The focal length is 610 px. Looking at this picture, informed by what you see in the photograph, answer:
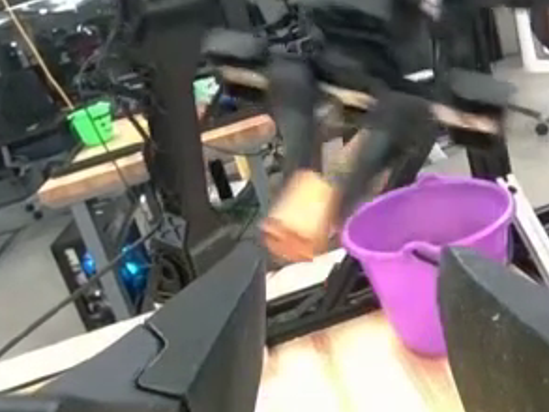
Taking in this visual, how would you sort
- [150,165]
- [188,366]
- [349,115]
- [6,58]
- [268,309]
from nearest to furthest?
1. [188,366]
2. [349,115]
3. [150,165]
4. [268,309]
5. [6,58]

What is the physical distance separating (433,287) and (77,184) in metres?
1.528

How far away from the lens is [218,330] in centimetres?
7.3

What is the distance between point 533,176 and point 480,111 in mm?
2848

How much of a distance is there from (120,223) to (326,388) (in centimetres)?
187.2

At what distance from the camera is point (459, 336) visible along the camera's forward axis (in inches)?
3.70

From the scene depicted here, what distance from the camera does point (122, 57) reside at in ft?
1.799

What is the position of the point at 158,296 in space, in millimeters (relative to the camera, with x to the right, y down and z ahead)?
(-129, 101, 693)

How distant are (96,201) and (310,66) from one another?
70.86 inches

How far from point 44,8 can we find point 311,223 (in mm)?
4470

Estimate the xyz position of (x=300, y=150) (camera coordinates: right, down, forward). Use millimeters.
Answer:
(15, -32, 349)

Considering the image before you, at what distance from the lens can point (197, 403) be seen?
2.50 inches

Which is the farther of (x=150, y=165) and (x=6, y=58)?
(x=6, y=58)

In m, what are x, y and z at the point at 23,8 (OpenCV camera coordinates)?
(-1.753, -1.385, 4.229)

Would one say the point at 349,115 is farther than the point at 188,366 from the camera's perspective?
Yes

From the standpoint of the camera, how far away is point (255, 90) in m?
0.380

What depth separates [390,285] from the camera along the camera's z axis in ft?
1.823

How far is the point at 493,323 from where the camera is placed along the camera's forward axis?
8.1 centimetres

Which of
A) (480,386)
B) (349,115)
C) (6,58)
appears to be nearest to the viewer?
(480,386)

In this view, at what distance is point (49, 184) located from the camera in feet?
6.256

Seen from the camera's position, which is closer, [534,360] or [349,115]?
[534,360]

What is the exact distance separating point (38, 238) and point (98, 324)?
2094mm

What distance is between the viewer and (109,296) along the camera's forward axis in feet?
6.725
